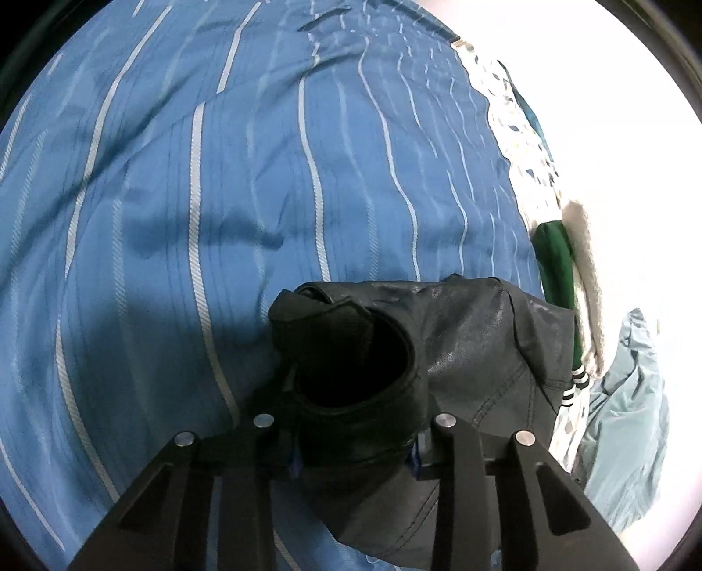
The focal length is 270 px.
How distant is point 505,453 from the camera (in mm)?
67

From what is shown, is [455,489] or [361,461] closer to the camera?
[455,489]

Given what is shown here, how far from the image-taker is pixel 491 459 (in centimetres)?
6.6

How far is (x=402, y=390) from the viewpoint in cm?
7.7

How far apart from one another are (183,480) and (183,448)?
0.015 metres

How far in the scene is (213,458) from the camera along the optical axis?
0.209ft

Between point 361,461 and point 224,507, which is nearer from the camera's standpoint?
point 224,507

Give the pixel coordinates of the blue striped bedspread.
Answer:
(198, 198)

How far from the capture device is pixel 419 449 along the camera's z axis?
0.074 meters

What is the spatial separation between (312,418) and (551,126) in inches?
47.65

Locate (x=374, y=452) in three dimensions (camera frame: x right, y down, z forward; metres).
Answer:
(0.009, 0.054, 0.083)

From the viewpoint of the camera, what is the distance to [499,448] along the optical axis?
70mm

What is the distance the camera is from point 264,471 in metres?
0.064

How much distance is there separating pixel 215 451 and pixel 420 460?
0.209ft

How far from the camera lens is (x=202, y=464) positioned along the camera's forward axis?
0.201ft

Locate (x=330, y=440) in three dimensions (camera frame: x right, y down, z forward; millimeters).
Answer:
(-7, 49, 83)

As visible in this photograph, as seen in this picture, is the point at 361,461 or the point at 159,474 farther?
the point at 361,461
